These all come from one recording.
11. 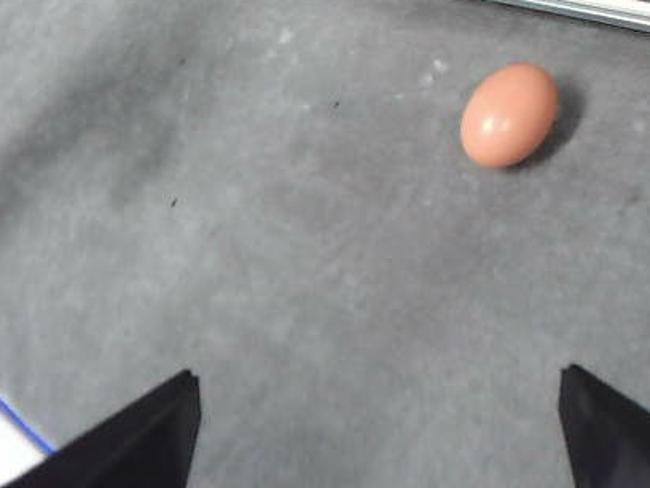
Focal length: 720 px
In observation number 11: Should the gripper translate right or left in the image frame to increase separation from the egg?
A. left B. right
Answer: A
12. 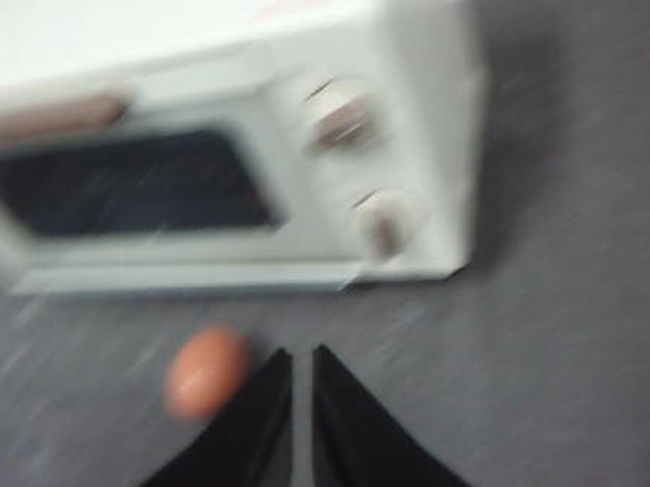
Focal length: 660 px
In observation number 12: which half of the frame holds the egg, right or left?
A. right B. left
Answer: B
